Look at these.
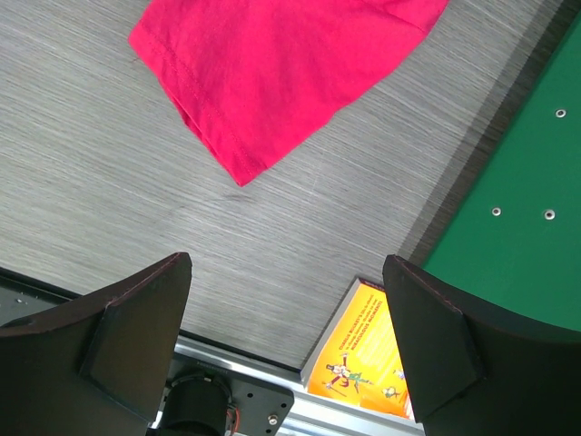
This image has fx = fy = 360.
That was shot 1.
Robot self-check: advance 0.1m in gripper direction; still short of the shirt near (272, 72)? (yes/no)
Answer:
Yes.
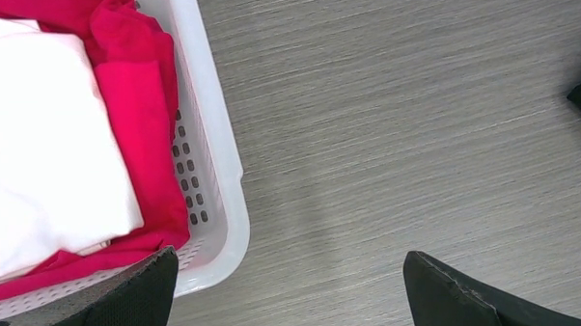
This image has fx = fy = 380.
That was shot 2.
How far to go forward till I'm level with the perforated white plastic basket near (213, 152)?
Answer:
0.102m.
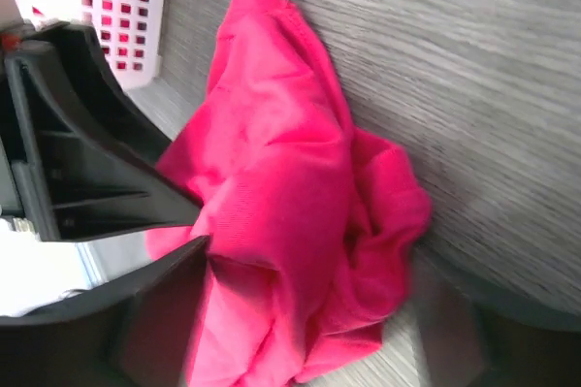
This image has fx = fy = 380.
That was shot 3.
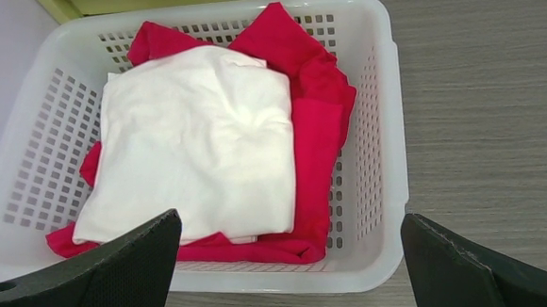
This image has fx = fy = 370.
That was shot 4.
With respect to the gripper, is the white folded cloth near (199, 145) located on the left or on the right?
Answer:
Left.
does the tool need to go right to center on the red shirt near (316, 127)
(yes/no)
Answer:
Yes.
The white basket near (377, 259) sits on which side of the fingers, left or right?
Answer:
Right.
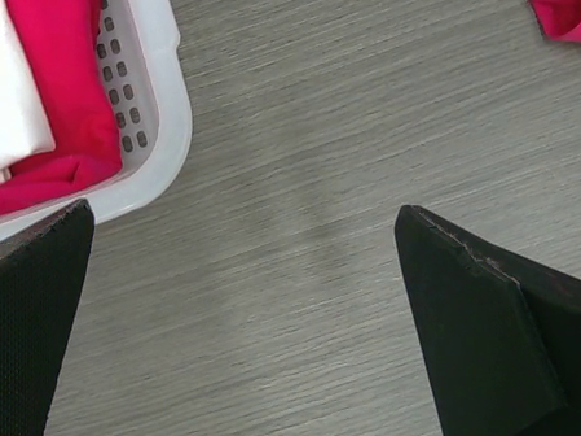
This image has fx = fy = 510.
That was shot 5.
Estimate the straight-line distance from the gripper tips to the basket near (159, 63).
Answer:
0.094m.
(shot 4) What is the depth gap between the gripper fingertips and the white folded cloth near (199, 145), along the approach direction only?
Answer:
0.160m.
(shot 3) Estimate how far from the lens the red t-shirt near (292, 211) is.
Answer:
0.130m.
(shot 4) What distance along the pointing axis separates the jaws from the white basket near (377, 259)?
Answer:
0.032m.
